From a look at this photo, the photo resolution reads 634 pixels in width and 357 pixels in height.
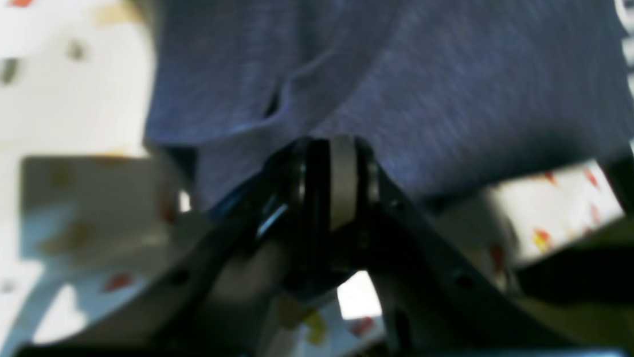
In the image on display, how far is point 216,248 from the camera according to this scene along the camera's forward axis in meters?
0.072

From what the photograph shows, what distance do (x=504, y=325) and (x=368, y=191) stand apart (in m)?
0.048

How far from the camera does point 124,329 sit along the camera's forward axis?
0.052m

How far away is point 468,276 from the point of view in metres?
0.062

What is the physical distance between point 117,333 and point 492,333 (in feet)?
0.200

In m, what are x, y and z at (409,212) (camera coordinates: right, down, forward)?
(0.025, 0.009, 0.082)

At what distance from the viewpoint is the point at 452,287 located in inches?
2.34

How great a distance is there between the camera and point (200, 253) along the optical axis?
0.233ft

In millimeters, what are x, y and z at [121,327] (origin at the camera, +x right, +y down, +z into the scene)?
(-32, 24, 52)

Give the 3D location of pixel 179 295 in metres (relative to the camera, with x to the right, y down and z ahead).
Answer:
(-0.026, 0.022, 0.059)

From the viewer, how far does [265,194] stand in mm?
93

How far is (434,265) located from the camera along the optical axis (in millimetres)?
64

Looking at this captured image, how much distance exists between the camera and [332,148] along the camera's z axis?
3.74 inches

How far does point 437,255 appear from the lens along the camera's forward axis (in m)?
0.067
